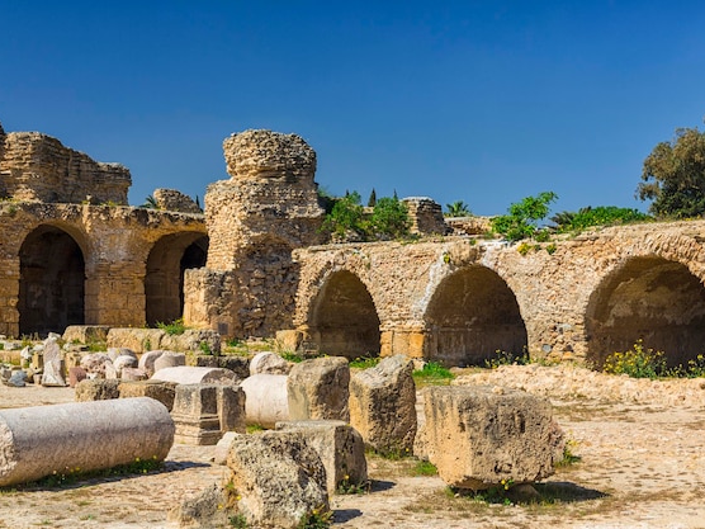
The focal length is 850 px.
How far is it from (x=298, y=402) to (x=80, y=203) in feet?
64.8

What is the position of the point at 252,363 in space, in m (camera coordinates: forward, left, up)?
(13.66, 1.59, -1.58)

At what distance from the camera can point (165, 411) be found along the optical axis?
819cm

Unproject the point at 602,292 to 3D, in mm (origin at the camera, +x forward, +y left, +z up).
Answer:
(15168, -4474, -498)

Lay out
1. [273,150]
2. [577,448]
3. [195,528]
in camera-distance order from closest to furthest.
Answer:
[195,528], [577,448], [273,150]

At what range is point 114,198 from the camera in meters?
28.2

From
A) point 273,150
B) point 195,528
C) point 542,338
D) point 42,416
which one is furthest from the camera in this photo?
point 273,150

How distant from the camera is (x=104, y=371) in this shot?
15625 mm

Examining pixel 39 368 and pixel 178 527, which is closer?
pixel 178 527

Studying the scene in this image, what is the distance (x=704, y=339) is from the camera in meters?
17.7

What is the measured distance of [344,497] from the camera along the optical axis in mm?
6677

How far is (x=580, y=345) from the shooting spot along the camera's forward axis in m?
15.2

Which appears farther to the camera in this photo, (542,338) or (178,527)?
(542,338)

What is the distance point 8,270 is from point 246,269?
645cm

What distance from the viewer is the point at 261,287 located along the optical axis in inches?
919

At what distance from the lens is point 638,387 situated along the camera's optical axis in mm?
12608

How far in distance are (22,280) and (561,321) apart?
18494 millimetres

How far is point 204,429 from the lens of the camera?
941cm

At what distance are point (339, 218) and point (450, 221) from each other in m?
6.03

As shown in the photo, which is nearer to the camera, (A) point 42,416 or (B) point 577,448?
(A) point 42,416

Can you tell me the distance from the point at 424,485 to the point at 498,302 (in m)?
12.9

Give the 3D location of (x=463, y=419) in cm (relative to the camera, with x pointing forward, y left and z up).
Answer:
(639, -83, -116)

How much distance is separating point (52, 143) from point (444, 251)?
14.4m
